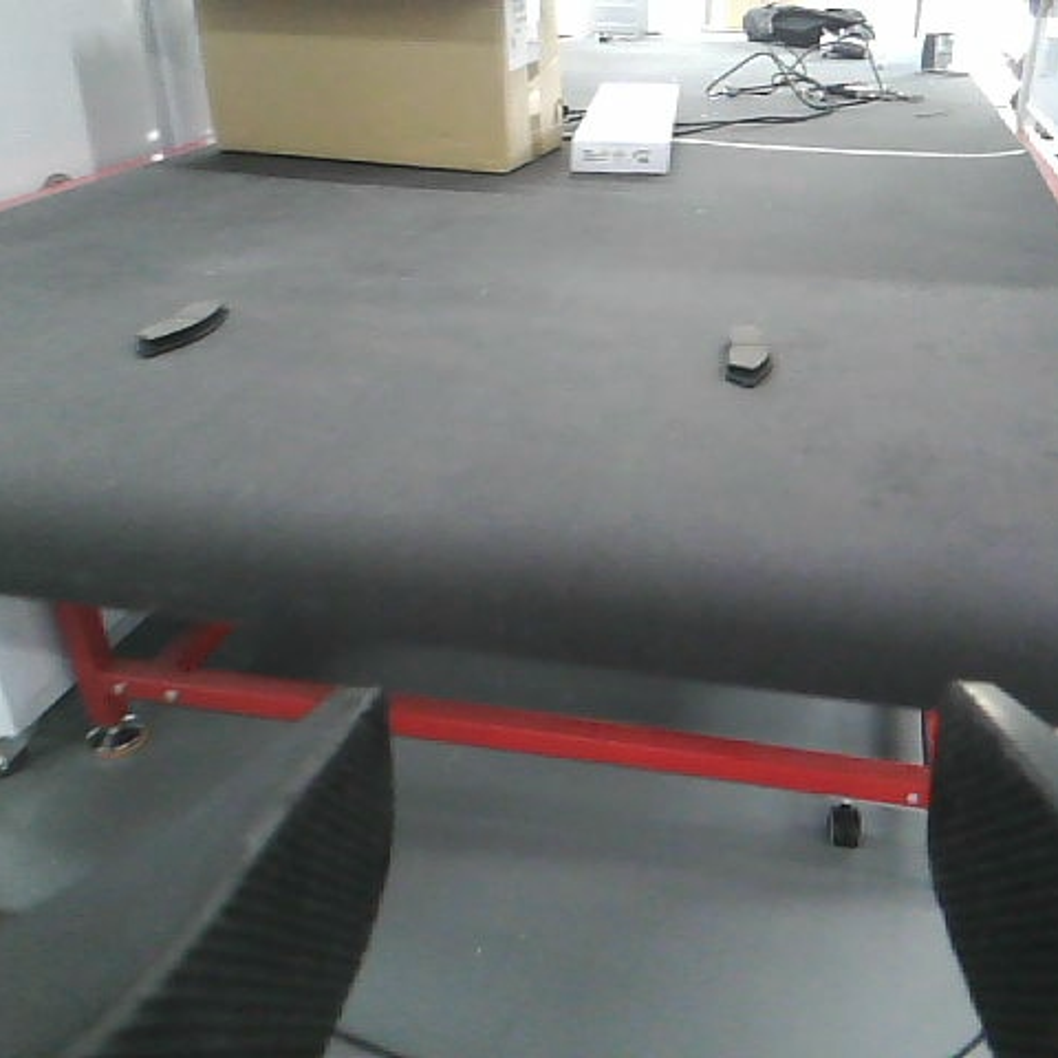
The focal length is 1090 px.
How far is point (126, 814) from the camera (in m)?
1.568
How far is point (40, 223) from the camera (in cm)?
125.6
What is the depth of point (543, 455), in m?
0.694
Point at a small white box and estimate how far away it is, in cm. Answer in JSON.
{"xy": [627, 131], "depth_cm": 164.2}
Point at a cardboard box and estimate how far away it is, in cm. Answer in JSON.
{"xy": [380, 80], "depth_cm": 153.7}
